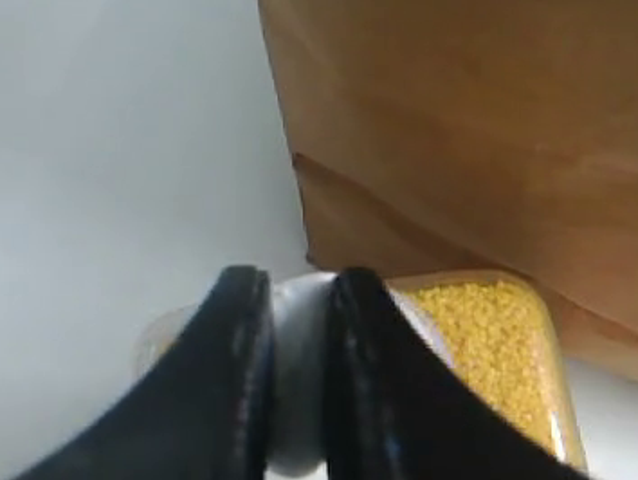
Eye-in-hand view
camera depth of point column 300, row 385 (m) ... 0.115
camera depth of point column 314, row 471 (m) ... 0.133
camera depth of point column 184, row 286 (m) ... 0.315
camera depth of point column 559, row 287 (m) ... 0.220
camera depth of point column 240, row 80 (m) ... 0.344
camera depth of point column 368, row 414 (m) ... 0.082
